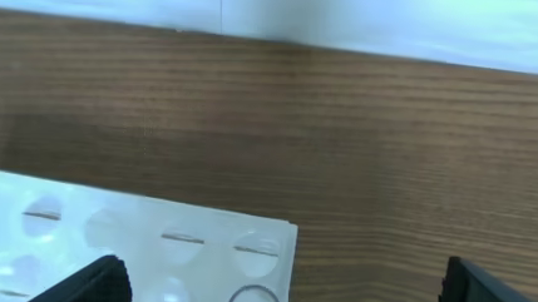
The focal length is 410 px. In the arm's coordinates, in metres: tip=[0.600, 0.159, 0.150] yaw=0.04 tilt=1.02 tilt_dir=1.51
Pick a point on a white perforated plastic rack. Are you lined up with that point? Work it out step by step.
White perforated plastic rack: pixel (208, 257)
Where the gripper would land, going straight down: (271, 299)
Gap right in the image ~ -0.025 m
Gap up in the image ~ 0.015 m
Image right, in the arm's axes = (cos(yaw), sin(yaw)) = (cos(0.04), sin(0.04)) = (0.999, 0.040)
Image up, in the arm's axes = (-sin(yaw), cos(yaw)) = (-0.040, 0.999)
Move = gap right * image right + gap up * image up = -0.025 * (0.999, 0.040) + 0.015 * (-0.040, 0.999) = (-0.026, 0.014) m
New position = tip + move = (0.600, 0.159) + (-0.026, 0.014) = (0.574, 0.173) m
Distance to move = sqrt((-0.026)**2 + 0.014**2) = 0.030 m
Lined up (within 0.02 m)? 0.030 >= 0.02, so no
